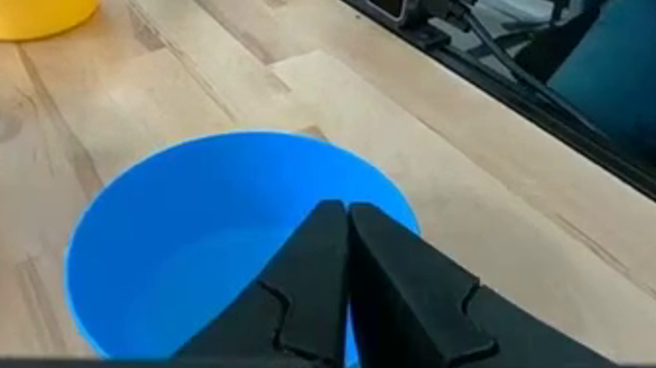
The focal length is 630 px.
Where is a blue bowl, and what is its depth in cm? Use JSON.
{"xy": [192, 219], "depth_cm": 27.4}
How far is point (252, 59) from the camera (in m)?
0.419
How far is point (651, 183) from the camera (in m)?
0.314
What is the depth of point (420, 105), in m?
0.372
